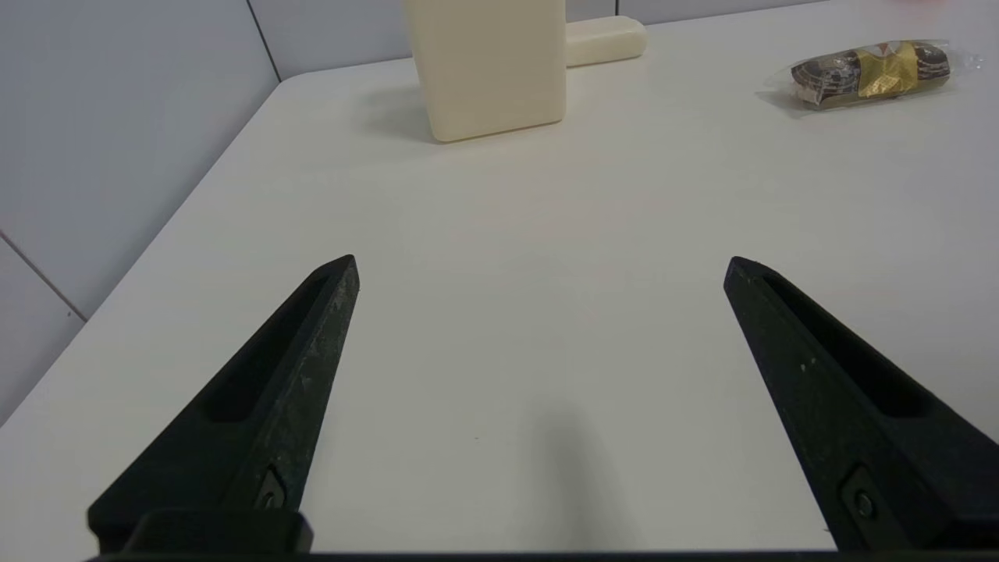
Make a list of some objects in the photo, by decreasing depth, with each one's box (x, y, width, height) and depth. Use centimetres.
- cream plastic cylinder: [404, 0, 162, 141]; 37.3 cm
- wrapped snack cake: [789, 41, 192, 68]; 35.5 cm

